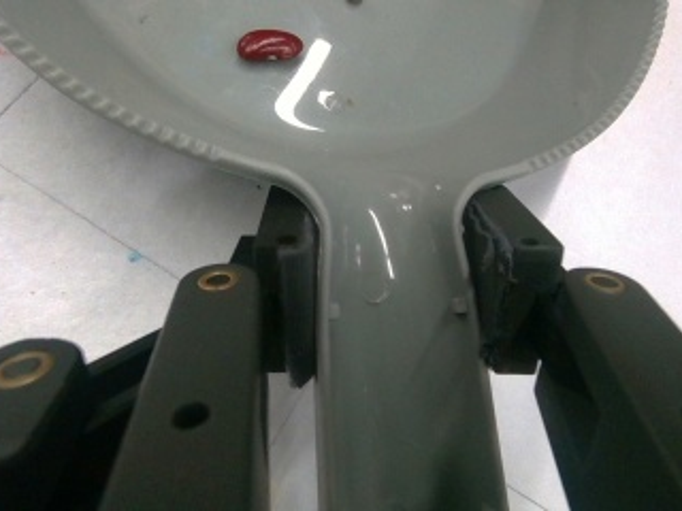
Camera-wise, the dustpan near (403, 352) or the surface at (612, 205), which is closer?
Closer: the dustpan near (403, 352)
